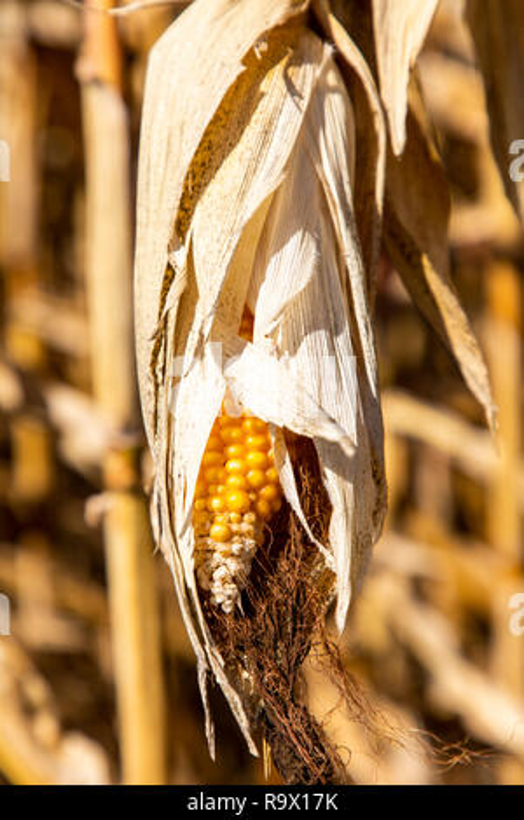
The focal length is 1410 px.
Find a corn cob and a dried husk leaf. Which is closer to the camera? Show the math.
Corn cob: at (234, 501), depth ~ 51.6 cm
Dried husk leaf: at (430, 250), depth ~ 59.0 cm
Depths: 51.6 < 59.0
Answer: corn cob
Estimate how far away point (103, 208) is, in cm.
69.1
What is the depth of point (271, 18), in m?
0.525
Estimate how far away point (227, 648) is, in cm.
52.6
